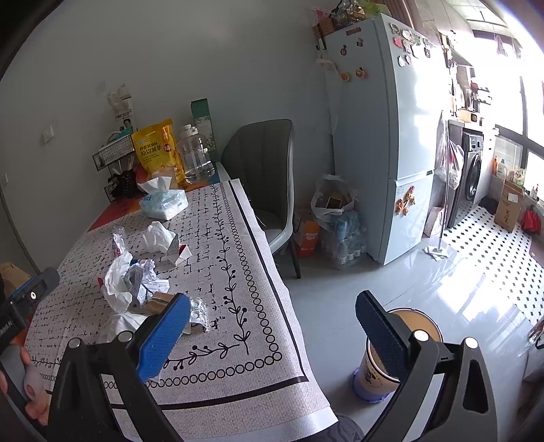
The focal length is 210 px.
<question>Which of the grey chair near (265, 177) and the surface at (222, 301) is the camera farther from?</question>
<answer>grey chair near (265, 177)</answer>
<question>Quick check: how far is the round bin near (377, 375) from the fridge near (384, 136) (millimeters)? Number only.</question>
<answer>1001</answer>
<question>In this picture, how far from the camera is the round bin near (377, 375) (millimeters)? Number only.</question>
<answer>423</answer>
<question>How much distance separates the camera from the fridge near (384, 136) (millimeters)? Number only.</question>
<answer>841</answer>
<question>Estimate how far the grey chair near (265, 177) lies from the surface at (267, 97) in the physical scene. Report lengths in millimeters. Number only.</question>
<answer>510</answer>
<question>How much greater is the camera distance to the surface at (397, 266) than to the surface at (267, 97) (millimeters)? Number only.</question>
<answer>169</answer>
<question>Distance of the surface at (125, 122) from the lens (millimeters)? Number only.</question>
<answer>784</answer>
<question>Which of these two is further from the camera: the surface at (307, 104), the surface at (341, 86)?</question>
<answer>surface at (307, 104)</answer>
